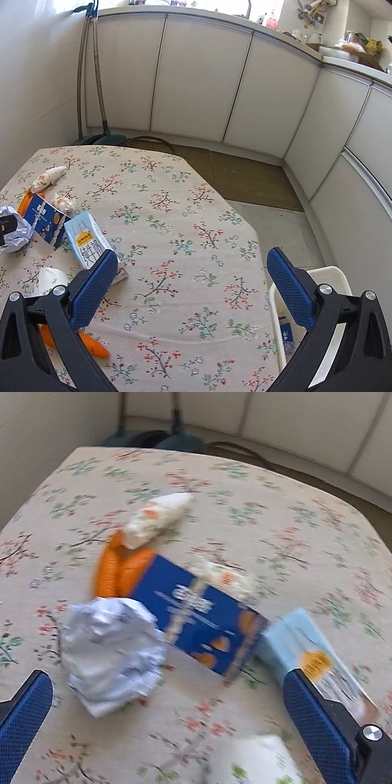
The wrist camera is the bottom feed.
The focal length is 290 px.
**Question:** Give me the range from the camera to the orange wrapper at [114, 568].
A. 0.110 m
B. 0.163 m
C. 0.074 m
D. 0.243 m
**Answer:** D

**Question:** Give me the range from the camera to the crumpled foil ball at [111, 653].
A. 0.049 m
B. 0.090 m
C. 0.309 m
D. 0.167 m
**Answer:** D

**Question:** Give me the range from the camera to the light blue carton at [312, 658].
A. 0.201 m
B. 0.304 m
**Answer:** A

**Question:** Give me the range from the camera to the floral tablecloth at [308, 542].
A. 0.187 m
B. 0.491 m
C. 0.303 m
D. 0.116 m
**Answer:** C

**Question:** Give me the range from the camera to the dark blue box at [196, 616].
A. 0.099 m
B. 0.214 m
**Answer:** B

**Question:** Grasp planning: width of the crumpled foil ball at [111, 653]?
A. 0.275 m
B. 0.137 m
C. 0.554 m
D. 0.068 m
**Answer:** D

